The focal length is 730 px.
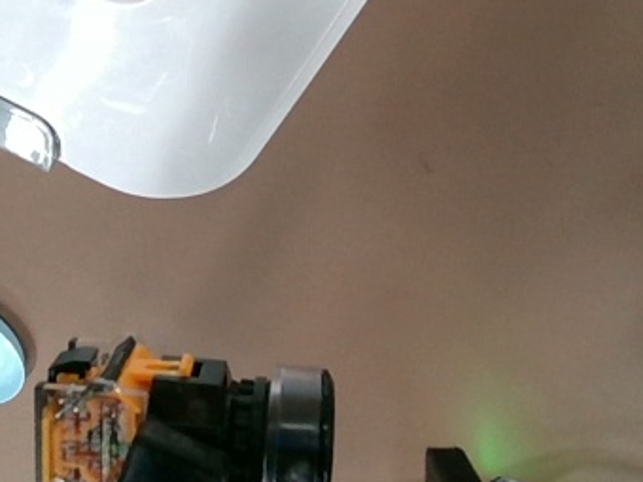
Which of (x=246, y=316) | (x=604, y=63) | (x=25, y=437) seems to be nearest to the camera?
(x=604, y=63)

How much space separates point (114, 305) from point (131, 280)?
4.2 centimetres

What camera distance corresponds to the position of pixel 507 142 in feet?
1.70

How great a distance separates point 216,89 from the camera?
1.088 feet

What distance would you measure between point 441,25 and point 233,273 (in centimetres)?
28.1

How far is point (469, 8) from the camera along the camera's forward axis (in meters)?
0.45

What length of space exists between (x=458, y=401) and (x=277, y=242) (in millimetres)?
255

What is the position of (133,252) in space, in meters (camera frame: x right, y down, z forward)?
(-0.164, 0.010, 0.628)

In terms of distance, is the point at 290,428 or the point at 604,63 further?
the point at 604,63

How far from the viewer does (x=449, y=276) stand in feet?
2.01

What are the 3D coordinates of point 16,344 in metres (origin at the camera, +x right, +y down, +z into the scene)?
(-0.310, 0.106, 0.724)

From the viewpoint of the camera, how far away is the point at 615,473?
773 mm

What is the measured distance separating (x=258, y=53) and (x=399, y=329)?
0.39m

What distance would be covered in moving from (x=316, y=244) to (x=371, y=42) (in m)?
0.19

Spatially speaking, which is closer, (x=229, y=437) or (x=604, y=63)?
(x=229, y=437)

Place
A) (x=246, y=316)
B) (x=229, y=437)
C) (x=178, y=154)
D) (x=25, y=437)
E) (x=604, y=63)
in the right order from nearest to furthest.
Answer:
(x=229, y=437)
(x=178, y=154)
(x=604, y=63)
(x=246, y=316)
(x=25, y=437)

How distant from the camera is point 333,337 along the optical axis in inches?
26.68

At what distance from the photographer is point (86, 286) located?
666 millimetres

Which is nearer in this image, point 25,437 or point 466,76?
point 466,76

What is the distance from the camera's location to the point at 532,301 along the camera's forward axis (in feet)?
2.04

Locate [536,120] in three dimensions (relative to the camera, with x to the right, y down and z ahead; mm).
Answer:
(144, -82, 504)

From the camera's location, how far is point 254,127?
34.6cm

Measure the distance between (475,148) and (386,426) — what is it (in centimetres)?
35.0
